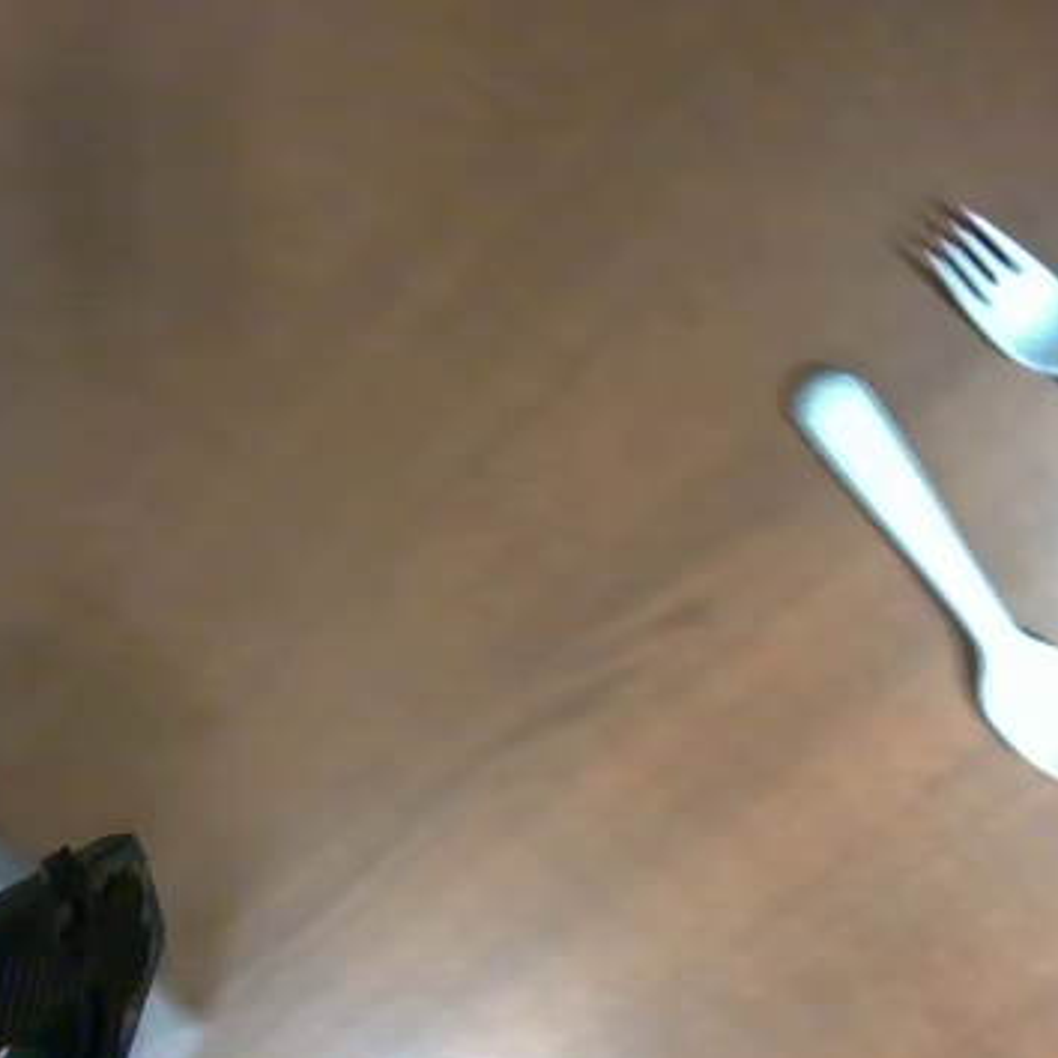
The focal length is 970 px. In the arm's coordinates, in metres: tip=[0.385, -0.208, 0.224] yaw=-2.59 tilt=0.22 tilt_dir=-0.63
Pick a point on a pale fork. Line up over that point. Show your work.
Pale fork: pixel (1029, 312)
Where the gripper would land: (688, 484)
Gap right in the picture ≈ 0.101 m
Gap up in the picture ≈ 0.056 m
Picture right, in the arm's axes = (cos(yaw), sin(yaw)) = (cos(-2.59), sin(-2.59)) = (-0.852, -0.524)
Picture up, in the arm's axes = (-sin(yaw), cos(yaw)) = (0.524, -0.852)
Move = gap right * picture right + gap up * picture up = 0.101 * (-0.852, -0.524) + 0.056 * (0.524, -0.852) = (-0.057, -0.101) m
Target = tip + move = (0.385, -0.208) + (-0.057, -0.101) = (0.328, -0.309) m
Length of the move = sqrt((-0.057)^2 + (-0.101)^2) = 0.116 m
Lined up already (within 0.02 m)? 0.116 >= 0.02, so no
